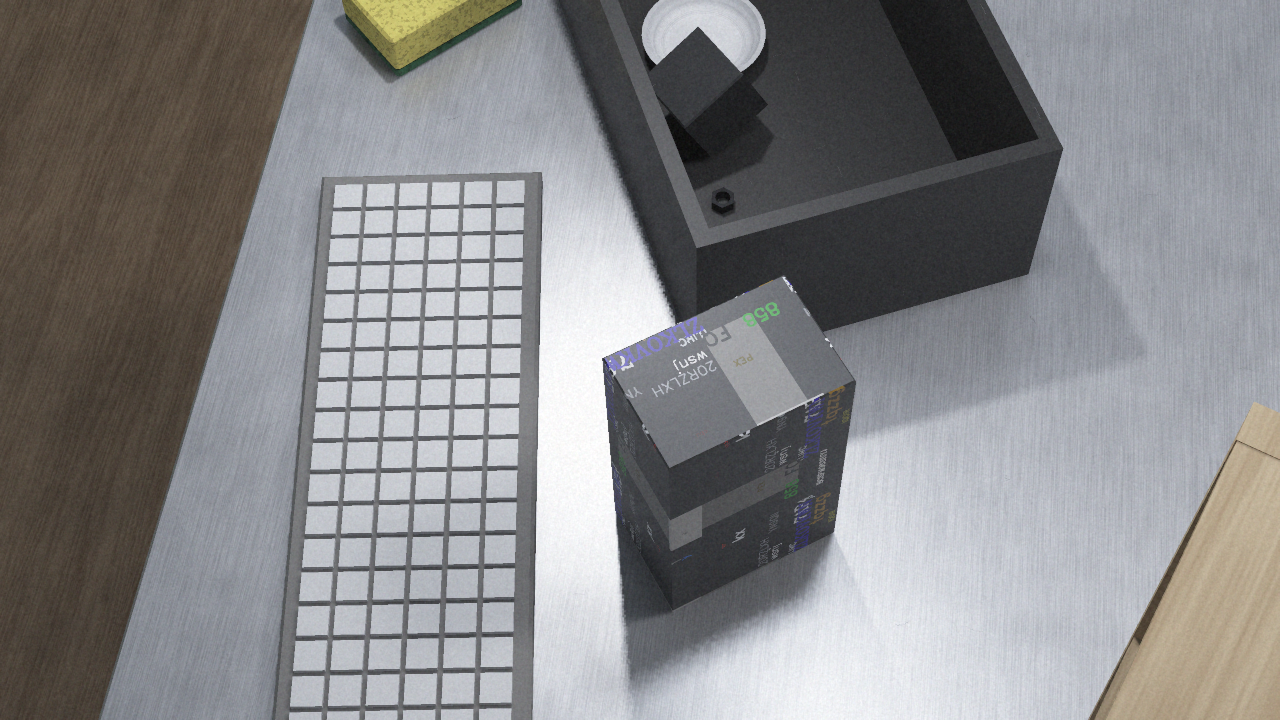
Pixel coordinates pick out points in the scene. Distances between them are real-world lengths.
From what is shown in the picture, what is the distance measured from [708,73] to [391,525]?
318mm

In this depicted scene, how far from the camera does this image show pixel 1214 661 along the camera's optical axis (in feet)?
1.930

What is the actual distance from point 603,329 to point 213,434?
0.225 meters

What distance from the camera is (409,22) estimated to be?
3.762ft

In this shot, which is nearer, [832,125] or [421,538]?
[421,538]

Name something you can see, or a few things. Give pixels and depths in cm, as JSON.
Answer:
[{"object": "keyboard", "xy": [417, 454], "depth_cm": 101.7}, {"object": "box", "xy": [727, 440], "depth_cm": 85.2}]

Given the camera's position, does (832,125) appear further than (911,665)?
Yes

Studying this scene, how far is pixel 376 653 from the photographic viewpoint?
3.150ft

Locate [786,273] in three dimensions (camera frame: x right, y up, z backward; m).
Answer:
(0.078, 0.046, -1.004)

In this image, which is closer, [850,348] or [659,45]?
[850,348]

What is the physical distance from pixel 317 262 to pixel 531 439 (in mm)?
172

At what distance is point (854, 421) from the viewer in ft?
3.411

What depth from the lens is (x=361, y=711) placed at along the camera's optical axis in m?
0.948

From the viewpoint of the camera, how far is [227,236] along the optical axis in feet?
6.626

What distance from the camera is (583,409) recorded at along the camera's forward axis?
1.048 meters

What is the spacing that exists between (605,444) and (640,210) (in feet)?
0.495

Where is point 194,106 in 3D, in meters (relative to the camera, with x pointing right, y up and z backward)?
(-0.497, 0.283, -2.110)

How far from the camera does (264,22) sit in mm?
2169
